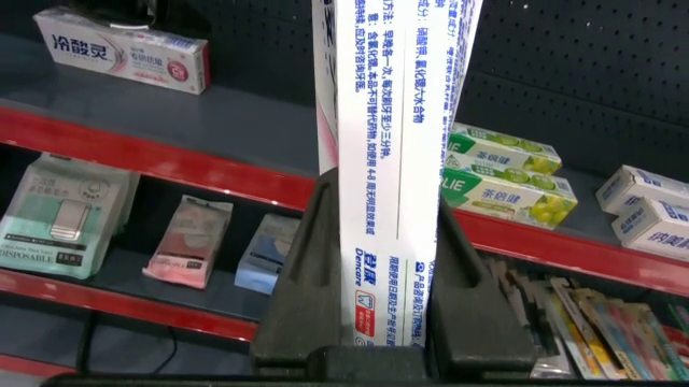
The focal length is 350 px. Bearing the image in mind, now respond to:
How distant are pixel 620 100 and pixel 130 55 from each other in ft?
2.52

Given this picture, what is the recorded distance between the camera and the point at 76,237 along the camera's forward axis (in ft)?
2.23

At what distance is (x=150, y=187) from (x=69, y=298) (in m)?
0.28

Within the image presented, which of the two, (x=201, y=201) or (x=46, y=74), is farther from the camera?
(x=201, y=201)

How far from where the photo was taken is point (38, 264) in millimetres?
678

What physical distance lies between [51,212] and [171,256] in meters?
0.24

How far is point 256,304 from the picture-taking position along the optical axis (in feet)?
2.36

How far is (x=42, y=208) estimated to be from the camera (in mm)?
688

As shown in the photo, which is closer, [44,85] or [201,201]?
[44,85]

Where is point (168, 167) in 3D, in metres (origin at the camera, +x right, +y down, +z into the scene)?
(-0.194, -0.030, 0.405)

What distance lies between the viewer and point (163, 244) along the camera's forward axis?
2.406 ft

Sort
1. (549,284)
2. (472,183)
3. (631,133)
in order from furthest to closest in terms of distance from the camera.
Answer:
(549,284)
(631,133)
(472,183)

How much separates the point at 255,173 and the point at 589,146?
584mm

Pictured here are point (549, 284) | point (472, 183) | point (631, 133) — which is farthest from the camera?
point (549, 284)

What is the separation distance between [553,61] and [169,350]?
45.70 inches

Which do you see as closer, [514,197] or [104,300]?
[514,197]

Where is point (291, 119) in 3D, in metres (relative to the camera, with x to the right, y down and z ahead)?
(-0.065, -0.098, 0.475)

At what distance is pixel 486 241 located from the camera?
1.351ft

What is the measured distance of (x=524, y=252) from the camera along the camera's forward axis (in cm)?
41.7

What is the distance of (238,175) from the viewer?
1.318ft

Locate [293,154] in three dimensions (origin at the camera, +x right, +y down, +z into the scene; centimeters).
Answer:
(-5.4, -4.6, 41.9)

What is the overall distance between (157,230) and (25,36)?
0.42 m

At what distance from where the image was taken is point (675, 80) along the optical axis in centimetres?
57.8
